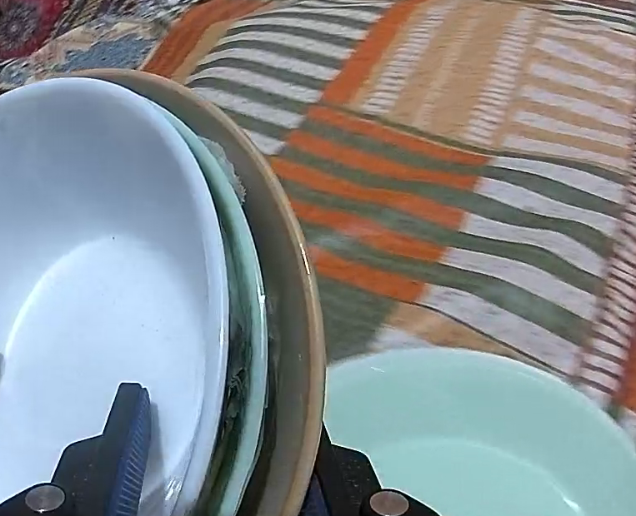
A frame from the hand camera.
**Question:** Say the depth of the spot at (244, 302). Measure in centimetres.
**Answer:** 8.8 cm

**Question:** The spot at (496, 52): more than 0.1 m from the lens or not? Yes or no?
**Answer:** yes

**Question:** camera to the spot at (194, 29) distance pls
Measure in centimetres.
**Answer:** 43.6 cm

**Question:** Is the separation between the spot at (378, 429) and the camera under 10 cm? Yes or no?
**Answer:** no

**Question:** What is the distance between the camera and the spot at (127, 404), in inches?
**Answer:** 3.9 in

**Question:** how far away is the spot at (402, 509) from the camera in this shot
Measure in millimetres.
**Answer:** 75 mm

